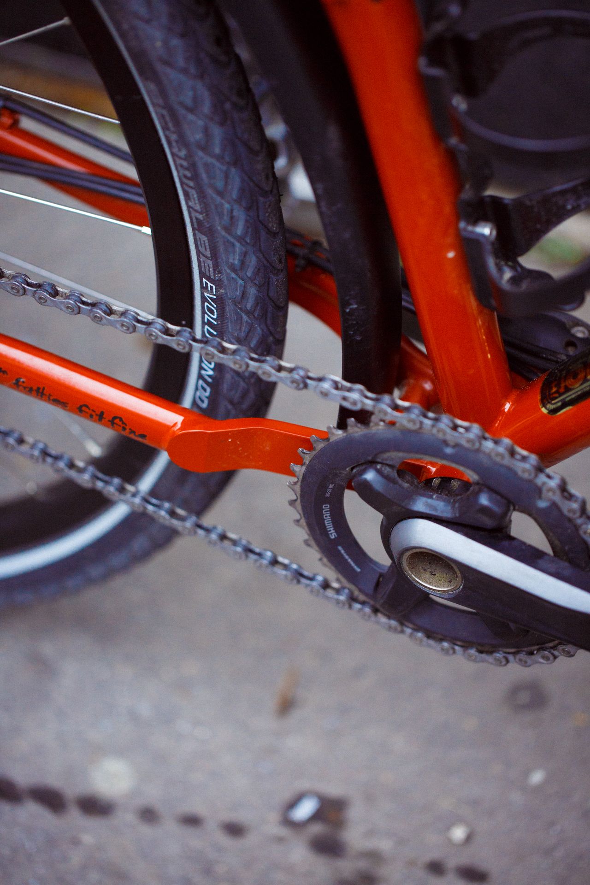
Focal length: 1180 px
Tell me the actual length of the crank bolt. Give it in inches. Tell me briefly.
Along its longest axis, the crank bolt measures 1.1 inches.
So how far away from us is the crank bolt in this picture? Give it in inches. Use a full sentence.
As far as I can tell, the crank bolt is 19.4 inches from the camera.
